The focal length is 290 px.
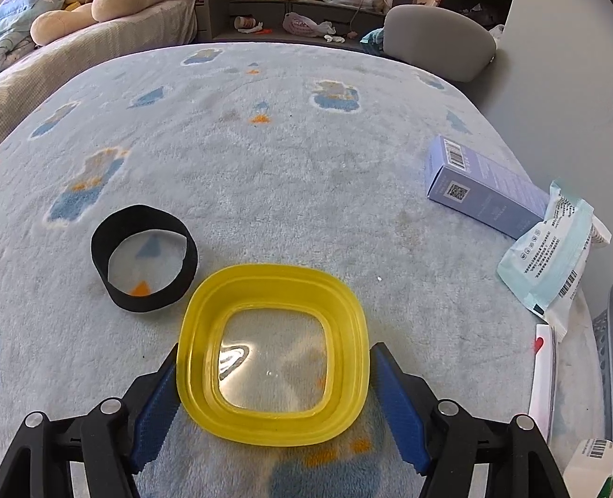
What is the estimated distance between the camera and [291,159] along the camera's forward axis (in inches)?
7.74

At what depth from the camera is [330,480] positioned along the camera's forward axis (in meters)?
0.09

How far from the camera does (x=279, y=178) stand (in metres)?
0.18

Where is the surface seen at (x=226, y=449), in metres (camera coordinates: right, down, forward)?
(-0.030, 0.078, 0.090)

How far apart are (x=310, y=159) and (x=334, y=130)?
2.01 inches

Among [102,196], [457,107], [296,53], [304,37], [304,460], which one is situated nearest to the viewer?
[304,460]

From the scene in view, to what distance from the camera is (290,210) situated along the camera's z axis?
16.7 centimetres

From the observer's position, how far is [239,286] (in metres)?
0.12

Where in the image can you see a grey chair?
[439, 45]

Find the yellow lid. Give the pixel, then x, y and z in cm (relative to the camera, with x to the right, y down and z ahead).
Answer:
(274,355), at (-1.4, 4.5, 11.7)

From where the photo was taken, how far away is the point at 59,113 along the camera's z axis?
24.3cm

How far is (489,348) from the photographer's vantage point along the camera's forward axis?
130mm

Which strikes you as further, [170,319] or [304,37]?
[304,37]

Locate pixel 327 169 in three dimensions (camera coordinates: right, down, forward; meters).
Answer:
(0.015, -0.055, 0.194)

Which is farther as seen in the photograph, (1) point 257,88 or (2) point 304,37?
(2) point 304,37

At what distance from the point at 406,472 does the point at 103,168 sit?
0.27m

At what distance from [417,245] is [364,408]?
0.325ft

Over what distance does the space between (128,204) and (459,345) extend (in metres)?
0.21

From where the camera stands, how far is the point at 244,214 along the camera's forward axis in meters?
0.16
